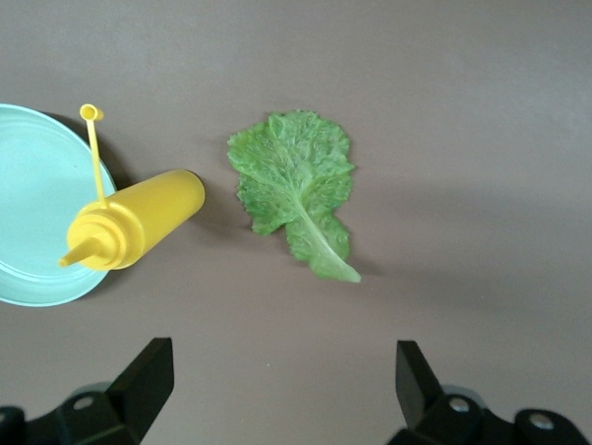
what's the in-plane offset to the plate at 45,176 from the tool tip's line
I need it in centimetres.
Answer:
left 25.1 / up 6.8
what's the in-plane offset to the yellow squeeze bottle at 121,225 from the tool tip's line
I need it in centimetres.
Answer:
left 10.8 / up 4.2
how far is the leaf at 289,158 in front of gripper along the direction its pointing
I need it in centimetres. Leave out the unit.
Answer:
20.1
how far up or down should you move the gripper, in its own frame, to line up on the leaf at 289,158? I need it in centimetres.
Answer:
up 8.5
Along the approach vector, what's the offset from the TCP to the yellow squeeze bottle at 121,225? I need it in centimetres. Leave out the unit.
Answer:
7.8
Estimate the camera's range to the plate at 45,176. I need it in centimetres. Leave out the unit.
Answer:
37.1
